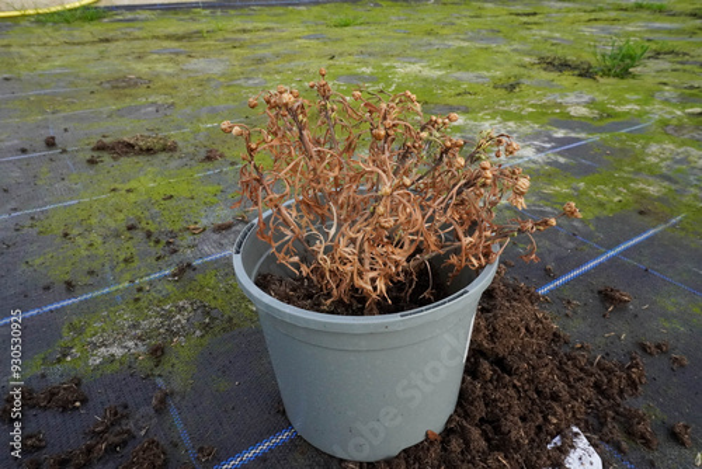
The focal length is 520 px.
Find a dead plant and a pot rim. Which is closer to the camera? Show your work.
Dead plant: at (376, 190), depth ≈ 46.5 cm
Pot rim: at (343, 320), depth ≈ 39.2 cm
Comparison: 39.2 < 46.5
Closer to the camera: pot rim
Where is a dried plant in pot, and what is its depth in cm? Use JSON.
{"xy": [371, 257], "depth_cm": 45.3}
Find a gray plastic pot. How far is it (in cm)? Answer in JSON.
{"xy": [362, 361], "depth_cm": 42.8}
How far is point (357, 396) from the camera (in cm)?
45.9
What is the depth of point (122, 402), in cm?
60.7
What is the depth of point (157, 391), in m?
0.621
